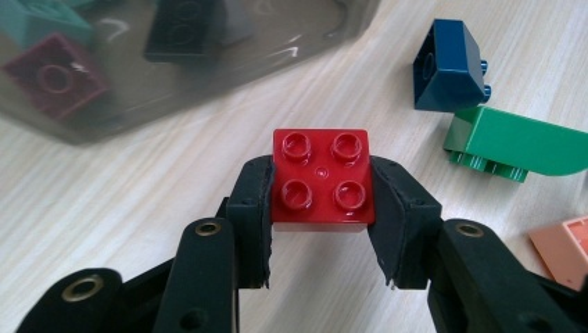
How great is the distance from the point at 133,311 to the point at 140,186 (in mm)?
102

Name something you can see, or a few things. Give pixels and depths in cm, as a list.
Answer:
- red brick [322, 179]: 9.9 cm

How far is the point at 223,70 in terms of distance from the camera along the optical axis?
173mm

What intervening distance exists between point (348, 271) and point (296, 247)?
0.03m

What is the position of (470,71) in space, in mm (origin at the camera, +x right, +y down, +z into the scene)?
(80, -43, 135)

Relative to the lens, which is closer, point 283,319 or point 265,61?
point 283,319

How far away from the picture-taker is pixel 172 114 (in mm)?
167

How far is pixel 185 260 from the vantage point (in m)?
0.06

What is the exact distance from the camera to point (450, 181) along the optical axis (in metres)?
0.15

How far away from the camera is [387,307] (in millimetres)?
126

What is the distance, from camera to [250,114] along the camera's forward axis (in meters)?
0.17

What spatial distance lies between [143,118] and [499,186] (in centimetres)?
18.6

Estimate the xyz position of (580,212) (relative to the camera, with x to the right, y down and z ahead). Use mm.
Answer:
(132, 21, 138)

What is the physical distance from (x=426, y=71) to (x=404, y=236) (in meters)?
0.11

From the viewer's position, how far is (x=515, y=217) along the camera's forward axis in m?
0.14

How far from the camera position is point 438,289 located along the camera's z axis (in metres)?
0.07

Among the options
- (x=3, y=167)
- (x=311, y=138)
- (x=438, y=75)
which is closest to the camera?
(x=311, y=138)
